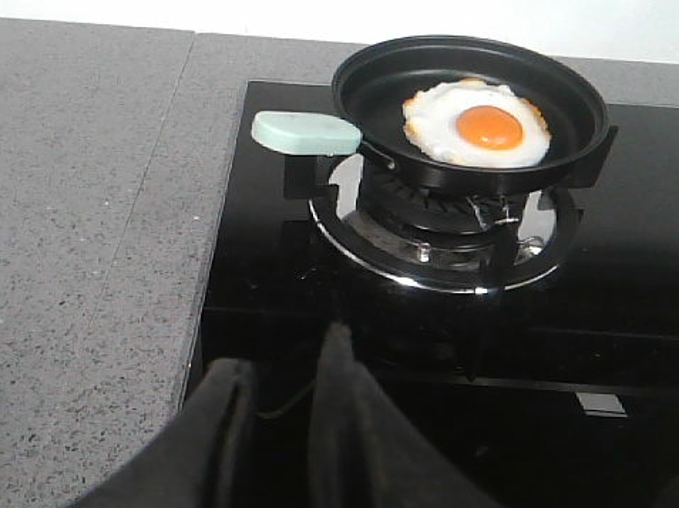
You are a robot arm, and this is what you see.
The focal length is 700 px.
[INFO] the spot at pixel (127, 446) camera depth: 0.329 m
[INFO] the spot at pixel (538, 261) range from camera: 0.439 m
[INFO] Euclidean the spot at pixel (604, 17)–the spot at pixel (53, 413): 0.600 m
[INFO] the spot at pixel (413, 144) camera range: 0.426 m
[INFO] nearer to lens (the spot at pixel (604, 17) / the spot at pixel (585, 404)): the spot at pixel (585, 404)
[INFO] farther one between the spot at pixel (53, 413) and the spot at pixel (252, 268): the spot at pixel (252, 268)
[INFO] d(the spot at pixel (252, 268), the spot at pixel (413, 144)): 0.123 m
